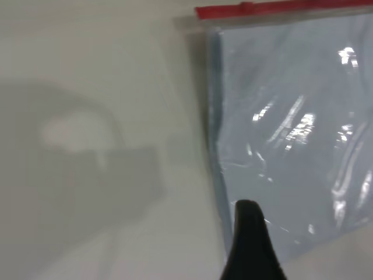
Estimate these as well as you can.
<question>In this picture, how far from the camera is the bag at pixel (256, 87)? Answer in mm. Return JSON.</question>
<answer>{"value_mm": 299}</answer>
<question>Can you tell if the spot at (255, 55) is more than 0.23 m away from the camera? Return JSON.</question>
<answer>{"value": true}</answer>
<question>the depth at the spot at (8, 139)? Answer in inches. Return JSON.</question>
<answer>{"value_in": 8.7}</answer>
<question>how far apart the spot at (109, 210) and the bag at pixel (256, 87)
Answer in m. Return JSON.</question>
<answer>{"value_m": 0.154}</answer>
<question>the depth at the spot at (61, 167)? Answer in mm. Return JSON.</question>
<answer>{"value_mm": 234}</answer>
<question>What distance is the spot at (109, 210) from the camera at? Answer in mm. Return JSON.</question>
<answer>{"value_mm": 248}</answer>
